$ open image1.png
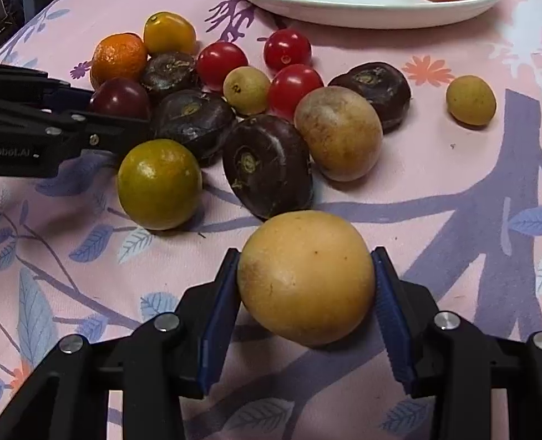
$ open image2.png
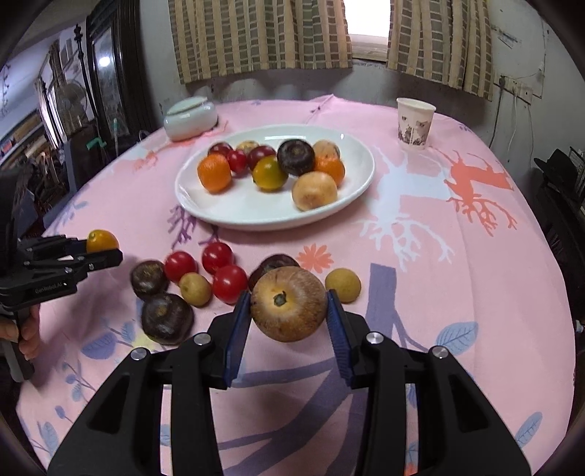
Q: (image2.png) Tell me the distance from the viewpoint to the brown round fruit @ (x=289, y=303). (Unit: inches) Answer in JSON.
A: {"result_in": 3.9}
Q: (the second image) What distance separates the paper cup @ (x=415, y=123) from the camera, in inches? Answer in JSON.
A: {"result_in": 11.3}
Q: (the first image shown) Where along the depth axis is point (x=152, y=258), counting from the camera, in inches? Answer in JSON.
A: {"result_in": 5.7}
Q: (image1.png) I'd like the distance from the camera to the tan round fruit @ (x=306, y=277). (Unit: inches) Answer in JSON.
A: {"result_in": 3.8}
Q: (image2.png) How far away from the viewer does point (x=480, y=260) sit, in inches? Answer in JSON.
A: {"result_in": 6.3}
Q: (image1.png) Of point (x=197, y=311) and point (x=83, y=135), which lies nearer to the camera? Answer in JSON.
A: {"result": "point (x=197, y=311)"}
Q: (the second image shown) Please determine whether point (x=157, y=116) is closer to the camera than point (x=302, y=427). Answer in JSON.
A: {"result": false}
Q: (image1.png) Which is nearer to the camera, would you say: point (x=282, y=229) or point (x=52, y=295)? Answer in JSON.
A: {"result": "point (x=282, y=229)"}
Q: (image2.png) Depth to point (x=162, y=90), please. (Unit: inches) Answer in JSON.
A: {"result_in": 41.8}
